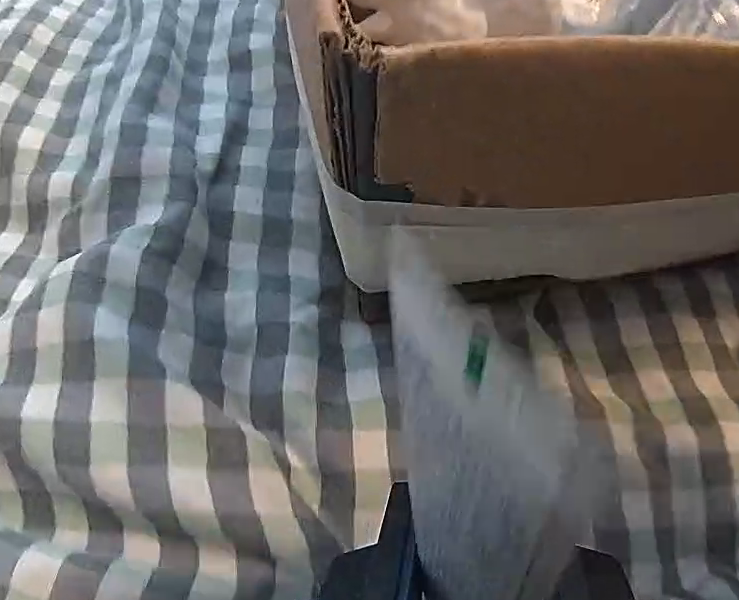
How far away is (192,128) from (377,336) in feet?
0.32

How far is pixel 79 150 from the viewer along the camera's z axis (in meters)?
0.19

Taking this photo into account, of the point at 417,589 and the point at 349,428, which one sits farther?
the point at 349,428

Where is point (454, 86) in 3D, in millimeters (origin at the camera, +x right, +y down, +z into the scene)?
(13, -35, 95)

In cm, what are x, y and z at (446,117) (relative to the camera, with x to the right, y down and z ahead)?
(1.2, -3.1, 10.1)

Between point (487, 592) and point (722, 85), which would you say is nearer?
point (487, 592)

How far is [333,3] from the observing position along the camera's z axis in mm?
90

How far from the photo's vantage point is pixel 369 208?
127mm

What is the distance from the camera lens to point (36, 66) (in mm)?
206

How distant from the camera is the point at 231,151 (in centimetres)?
20.2

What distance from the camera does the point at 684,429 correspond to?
0.16m

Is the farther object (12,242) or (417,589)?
(12,242)

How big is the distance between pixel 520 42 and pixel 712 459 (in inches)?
5.17

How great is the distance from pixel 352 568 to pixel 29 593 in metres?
0.07

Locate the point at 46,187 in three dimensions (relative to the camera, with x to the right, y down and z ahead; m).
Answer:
(-0.107, -0.038, 0.181)

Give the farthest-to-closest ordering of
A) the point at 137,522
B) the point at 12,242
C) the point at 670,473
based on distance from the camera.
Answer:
the point at 12,242 > the point at 670,473 > the point at 137,522

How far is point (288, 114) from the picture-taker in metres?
0.21

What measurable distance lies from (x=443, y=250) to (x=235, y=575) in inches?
3.50

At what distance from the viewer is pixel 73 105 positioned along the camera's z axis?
20.0 cm

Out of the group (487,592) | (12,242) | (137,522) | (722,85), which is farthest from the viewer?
(12,242)

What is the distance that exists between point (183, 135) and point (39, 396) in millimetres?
99

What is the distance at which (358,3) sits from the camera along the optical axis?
19.8cm

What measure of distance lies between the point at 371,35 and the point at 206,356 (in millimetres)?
118
